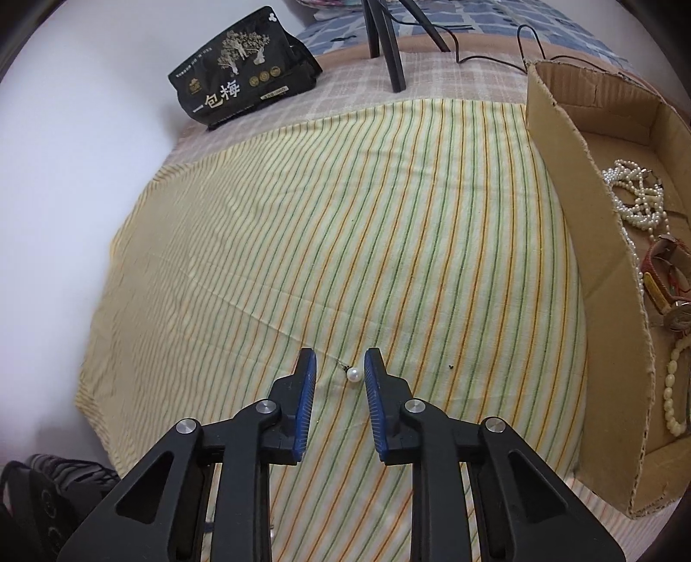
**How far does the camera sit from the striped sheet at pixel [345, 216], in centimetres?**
18 centimeters

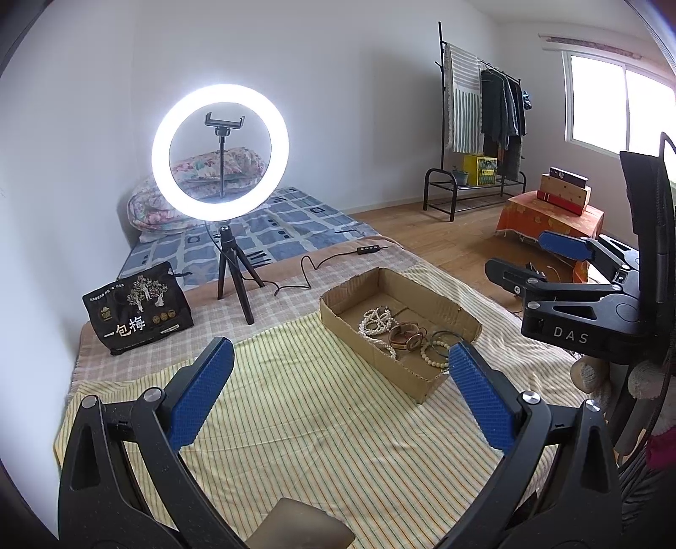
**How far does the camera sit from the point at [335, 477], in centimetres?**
24 centimeters

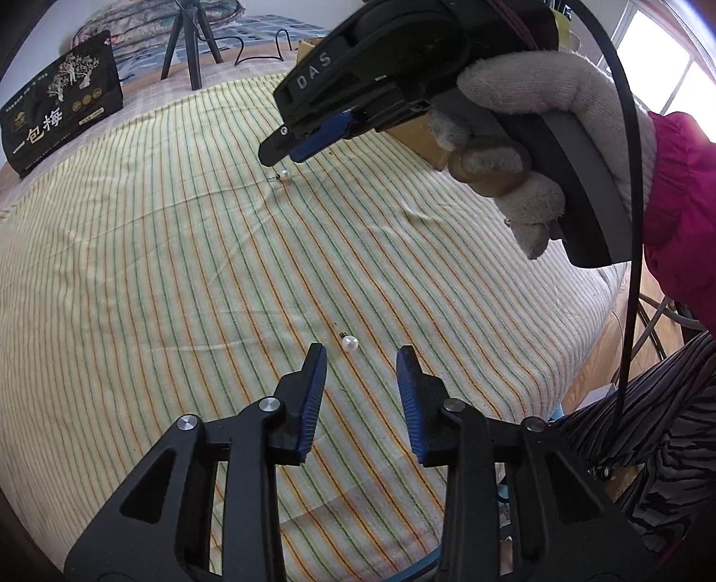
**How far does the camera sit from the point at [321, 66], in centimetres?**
7 centimeters

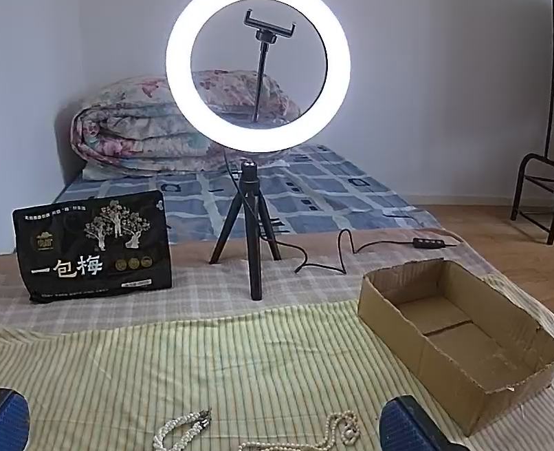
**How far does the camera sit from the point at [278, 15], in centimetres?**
55 centimeters

